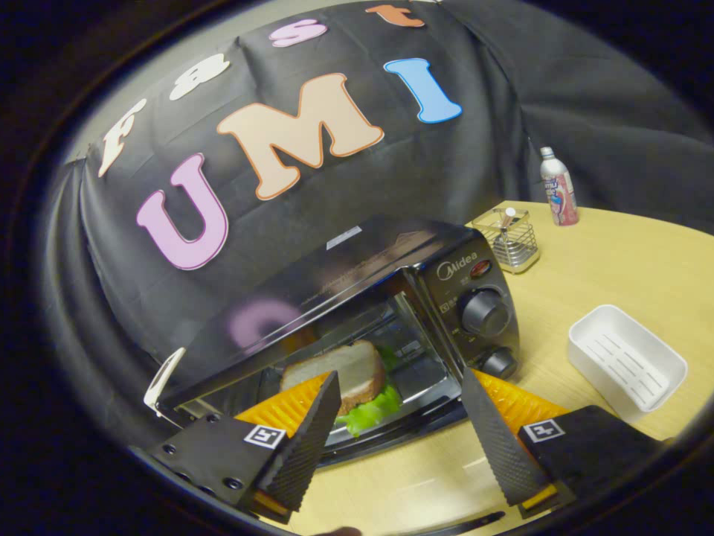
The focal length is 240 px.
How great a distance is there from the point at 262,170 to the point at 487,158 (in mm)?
647

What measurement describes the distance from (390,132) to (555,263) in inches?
21.34

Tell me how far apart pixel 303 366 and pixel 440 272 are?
7.05 inches

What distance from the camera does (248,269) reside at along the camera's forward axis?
1.980 feet

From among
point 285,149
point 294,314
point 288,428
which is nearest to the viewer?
point 288,428

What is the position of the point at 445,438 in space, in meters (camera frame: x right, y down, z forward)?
(0.075, 0.189, 0.168)

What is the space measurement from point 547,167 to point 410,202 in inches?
14.74

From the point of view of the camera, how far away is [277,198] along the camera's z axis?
1.855 ft

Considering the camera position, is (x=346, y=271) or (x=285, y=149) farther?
(x=285, y=149)

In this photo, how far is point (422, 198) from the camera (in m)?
0.63

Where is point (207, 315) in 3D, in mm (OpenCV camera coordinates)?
(-448, 148, 610)

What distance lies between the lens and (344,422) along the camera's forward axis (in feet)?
0.52

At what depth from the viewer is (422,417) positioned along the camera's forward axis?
0.587 feet

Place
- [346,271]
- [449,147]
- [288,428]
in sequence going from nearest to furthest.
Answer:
[288,428] → [346,271] → [449,147]

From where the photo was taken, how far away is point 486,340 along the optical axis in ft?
0.49

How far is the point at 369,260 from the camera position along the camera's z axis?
0.17 meters

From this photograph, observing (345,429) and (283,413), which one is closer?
(283,413)

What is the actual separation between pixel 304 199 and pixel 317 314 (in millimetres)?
515

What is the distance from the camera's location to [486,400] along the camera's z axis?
0.270 feet

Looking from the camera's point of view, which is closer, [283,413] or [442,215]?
[283,413]

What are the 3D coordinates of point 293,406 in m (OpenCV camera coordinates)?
(-0.034, 0.073, 0.096)

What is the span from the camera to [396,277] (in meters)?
0.13

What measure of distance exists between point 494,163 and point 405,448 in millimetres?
831
